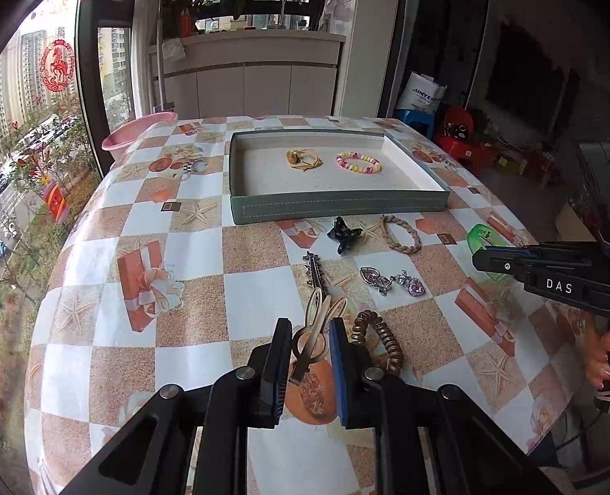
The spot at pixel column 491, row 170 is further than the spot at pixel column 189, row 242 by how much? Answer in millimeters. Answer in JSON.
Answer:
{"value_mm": 1854}
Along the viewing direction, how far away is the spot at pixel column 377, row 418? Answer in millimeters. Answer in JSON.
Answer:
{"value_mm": 59}
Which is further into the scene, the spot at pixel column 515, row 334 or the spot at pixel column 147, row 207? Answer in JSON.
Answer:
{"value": "spot at pixel column 147, row 207"}
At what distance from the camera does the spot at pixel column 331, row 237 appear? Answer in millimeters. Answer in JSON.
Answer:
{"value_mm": 268}
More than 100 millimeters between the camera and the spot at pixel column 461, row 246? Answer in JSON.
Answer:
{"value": true}
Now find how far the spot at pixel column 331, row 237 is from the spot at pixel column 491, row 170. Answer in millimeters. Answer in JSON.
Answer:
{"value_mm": 2845}
